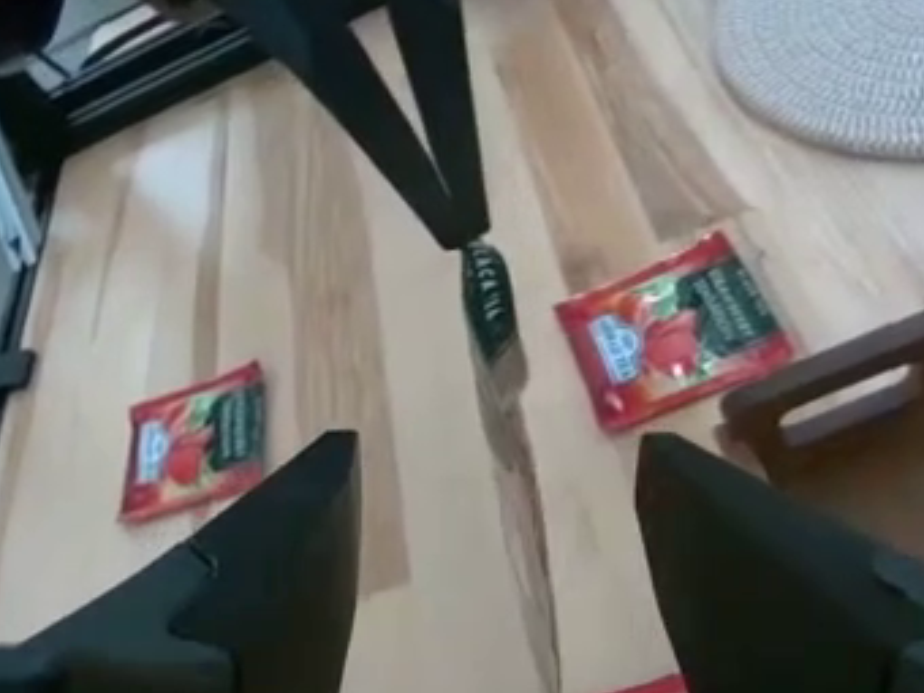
- width of the red sachet at pixel (675, 335) in scene: 73 mm
- camera range to the red sachet at pixel (675, 335): 342 mm
